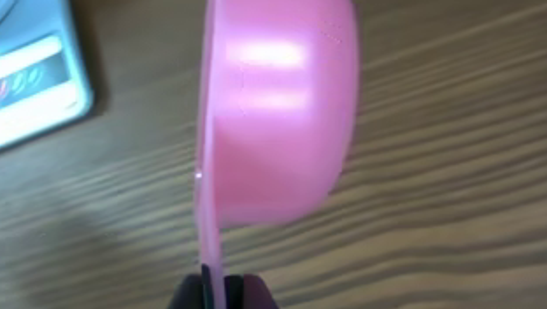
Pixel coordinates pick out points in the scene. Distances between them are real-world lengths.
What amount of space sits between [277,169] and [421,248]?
0.27 m

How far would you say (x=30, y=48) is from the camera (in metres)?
0.39

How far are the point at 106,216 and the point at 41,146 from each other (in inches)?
2.91

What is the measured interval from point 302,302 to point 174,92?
0.522 ft

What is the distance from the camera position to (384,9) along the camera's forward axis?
35.9 centimetres

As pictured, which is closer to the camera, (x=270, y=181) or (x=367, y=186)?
(x=270, y=181)

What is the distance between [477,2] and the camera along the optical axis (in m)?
0.35

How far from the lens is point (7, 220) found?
1.335ft

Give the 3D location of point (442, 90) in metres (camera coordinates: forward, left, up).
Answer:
(0.349, -0.101, 0.039)

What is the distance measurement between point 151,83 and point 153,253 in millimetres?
115

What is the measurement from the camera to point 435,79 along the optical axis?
1.149 feet

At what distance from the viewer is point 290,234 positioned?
363 mm

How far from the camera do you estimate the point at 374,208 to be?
0.35 metres

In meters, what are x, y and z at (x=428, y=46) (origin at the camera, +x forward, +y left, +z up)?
(0.352, -0.094, 0.066)

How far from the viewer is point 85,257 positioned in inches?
15.44

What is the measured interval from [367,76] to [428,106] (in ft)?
0.13

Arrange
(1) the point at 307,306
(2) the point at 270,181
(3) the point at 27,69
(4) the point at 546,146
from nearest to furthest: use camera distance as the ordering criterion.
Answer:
(2) the point at 270,181
(4) the point at 546,146
(1) the point at 307,306
(3) the point at 27,69

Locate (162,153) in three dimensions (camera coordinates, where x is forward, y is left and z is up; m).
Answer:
(0.385, 0.076, 0.001)

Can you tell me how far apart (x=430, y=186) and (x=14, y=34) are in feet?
0.98

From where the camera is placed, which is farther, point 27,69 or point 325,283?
point 27,69

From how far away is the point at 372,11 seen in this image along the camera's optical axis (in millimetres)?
360

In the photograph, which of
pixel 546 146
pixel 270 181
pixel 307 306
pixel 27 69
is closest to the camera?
pixel 270 181
